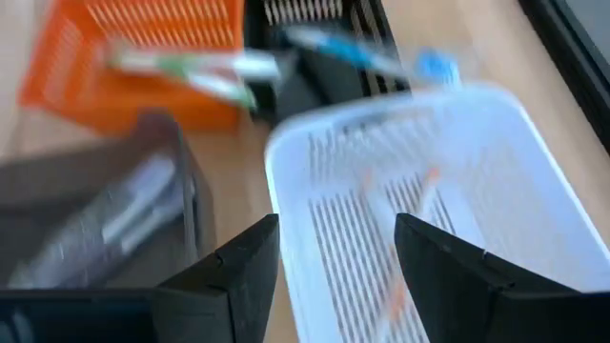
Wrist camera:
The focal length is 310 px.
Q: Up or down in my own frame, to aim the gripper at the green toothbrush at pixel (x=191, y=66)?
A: up
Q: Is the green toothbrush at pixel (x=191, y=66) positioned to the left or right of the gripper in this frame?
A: left
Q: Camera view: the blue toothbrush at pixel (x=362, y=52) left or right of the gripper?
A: right
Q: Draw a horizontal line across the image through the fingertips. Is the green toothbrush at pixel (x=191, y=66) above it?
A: yes
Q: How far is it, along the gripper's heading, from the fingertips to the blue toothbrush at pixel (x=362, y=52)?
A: 144 mm
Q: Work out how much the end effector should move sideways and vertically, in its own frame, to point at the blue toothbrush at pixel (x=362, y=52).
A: 30 mm to the right, 59 mm up
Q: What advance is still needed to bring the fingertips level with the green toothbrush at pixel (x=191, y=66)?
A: 137 mm
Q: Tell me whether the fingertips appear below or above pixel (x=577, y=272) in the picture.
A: above
